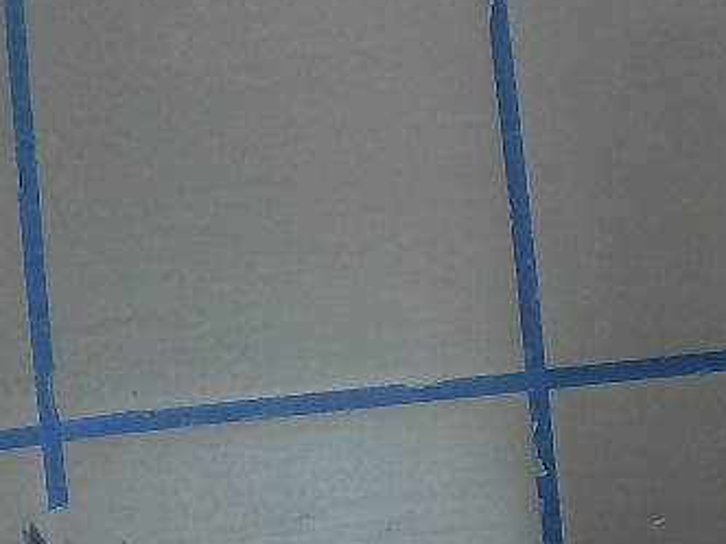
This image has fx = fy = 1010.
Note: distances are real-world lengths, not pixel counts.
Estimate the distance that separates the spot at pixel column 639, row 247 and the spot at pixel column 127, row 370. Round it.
About 26 cm.
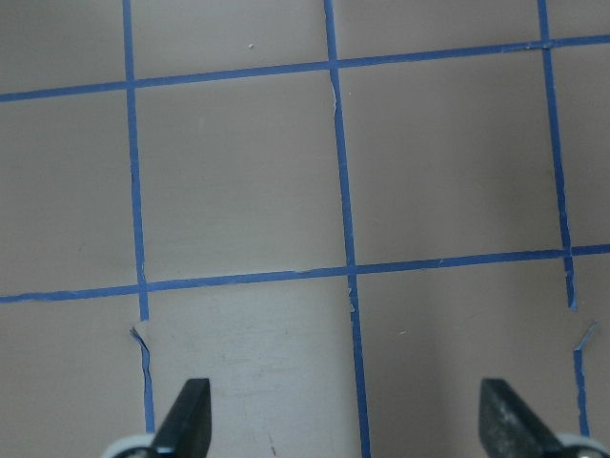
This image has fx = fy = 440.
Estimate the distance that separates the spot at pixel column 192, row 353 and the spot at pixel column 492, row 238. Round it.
About 36 cm.
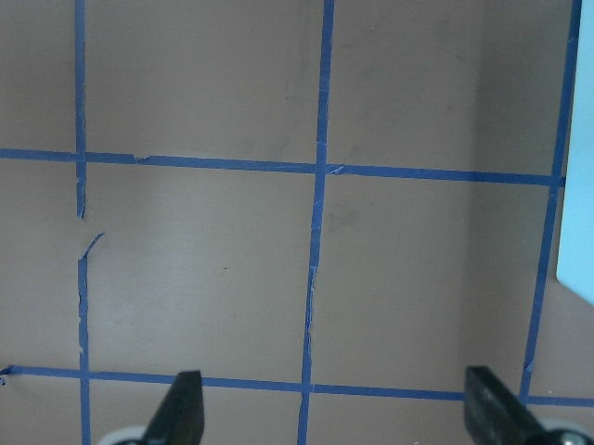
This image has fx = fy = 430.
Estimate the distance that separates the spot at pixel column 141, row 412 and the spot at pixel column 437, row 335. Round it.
About 34 cm.
